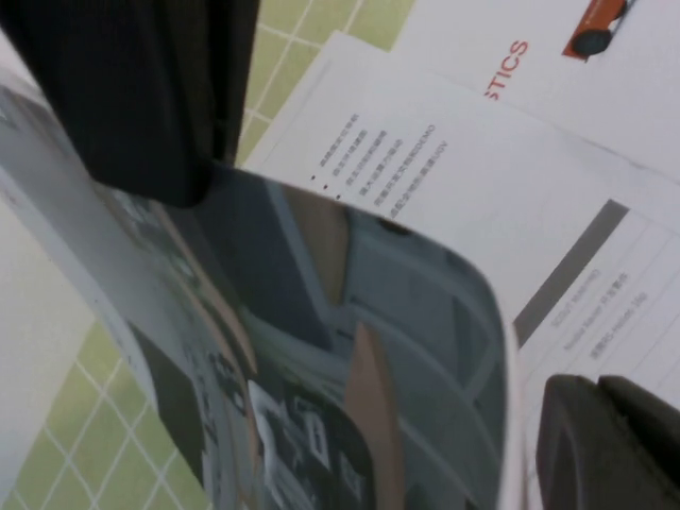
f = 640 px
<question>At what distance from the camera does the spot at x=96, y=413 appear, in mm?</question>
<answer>It's 431 millimeters away.</answer>
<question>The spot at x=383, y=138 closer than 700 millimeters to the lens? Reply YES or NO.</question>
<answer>YES</answer>
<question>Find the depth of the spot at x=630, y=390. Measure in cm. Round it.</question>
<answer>I'd estimate 10 centimeters.</answer>
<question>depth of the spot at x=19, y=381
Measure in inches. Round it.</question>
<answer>It's 17 inches away.</answer>
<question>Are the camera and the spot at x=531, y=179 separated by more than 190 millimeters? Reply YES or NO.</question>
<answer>YES</answer>
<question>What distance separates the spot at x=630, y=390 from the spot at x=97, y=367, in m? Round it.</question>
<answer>Around 0.41 meters.</answer>
